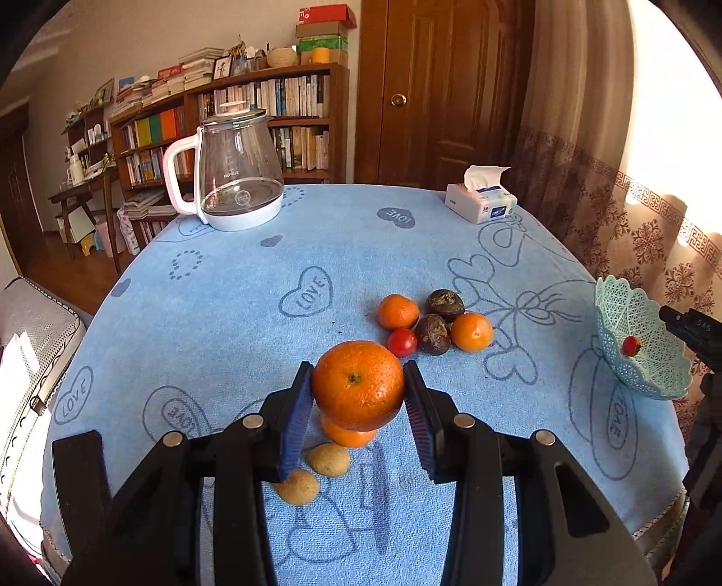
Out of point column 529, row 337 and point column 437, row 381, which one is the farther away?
point column 529, row 337
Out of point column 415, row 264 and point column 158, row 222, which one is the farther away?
point column 158, row 222
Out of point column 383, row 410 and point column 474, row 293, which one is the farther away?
point column 474, row 293
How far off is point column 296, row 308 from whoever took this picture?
around 29.3 cm
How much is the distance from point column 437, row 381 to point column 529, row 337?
around 13.4 cm
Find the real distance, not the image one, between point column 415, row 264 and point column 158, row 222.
around 194.6 cm
